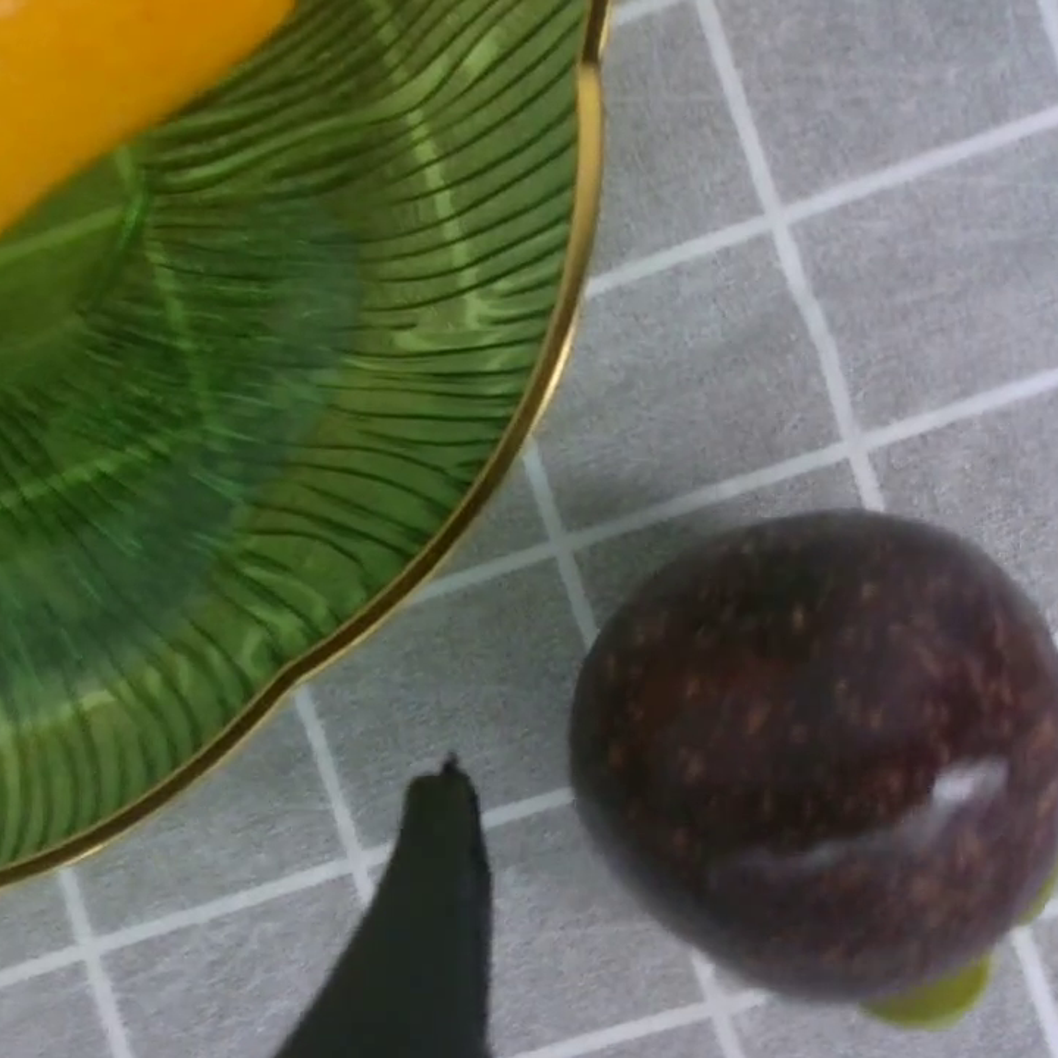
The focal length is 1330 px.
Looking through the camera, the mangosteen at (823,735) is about 15 centimeters away.
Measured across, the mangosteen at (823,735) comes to 6 centimeters.
